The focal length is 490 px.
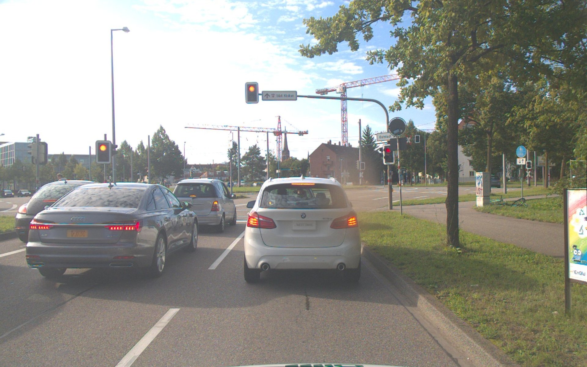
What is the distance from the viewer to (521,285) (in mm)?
6320

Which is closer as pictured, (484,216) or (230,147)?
(484,216)

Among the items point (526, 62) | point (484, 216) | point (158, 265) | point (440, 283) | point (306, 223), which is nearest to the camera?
point (440, 283)

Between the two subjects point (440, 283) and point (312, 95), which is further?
point (312, 95)

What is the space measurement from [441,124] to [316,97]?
12720 millimetres

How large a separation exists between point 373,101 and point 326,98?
2.43 meters

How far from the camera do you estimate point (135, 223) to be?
23.6 feet

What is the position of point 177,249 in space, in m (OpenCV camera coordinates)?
(-2.24, 1.22, 9.17)

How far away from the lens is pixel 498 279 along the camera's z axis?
670cm

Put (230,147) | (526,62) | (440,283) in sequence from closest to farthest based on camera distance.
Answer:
(440,283)
(526,62)
(230,147)

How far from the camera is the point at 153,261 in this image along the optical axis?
753 centimetres

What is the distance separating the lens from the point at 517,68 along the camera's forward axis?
32.1 feet

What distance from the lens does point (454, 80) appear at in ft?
30.5

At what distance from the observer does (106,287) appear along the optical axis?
703 centimetres

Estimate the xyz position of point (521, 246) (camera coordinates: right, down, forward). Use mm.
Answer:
(4356, 1229, 9624)

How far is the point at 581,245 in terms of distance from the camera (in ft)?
15.8

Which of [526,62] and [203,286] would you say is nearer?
[203,286]

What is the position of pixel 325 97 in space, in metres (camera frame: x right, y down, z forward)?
(1.38, -3.97, 24.81)

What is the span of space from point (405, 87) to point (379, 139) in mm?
13919

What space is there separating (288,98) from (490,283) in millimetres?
19223

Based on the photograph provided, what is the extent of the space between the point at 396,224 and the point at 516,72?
6060mm

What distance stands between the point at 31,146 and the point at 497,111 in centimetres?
2590

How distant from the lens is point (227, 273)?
831 cm
